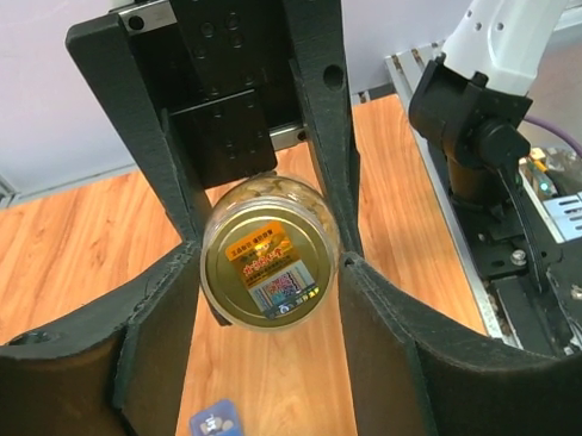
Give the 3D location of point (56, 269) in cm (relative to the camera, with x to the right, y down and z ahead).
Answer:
(-31.5, 7.0, 61.3)

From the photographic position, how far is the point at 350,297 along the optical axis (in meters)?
0.121

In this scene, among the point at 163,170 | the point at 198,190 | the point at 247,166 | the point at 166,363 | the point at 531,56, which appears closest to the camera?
the point at 166,363

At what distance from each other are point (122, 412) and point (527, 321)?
0.386 meters

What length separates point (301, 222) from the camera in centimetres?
13.7

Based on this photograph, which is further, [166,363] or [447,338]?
[166,363]

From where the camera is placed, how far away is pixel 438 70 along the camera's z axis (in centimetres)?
38.8

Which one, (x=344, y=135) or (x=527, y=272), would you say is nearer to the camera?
(x=344, y=135)

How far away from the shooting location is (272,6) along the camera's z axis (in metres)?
0.173

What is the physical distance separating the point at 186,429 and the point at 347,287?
35.5cm

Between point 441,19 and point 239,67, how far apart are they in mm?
576

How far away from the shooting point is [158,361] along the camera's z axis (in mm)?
95

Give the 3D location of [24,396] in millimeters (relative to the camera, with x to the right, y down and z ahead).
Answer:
(-29, 19, 49)

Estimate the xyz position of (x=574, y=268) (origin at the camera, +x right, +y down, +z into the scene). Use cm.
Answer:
(23.6, 4.2, 39.7)

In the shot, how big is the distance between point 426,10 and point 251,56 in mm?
560

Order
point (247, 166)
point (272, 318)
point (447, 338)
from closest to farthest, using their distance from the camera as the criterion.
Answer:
point (447, 338) < point (272, 318) < point (247, 166)

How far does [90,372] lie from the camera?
6.0cm

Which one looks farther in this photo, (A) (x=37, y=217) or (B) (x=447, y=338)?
(A) (x=37, y=217)

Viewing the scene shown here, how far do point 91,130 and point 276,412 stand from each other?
582mm

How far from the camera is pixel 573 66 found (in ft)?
1.874

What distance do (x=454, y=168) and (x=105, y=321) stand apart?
15.93 inches

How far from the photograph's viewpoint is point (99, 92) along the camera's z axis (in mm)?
165

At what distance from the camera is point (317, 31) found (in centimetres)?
16.6
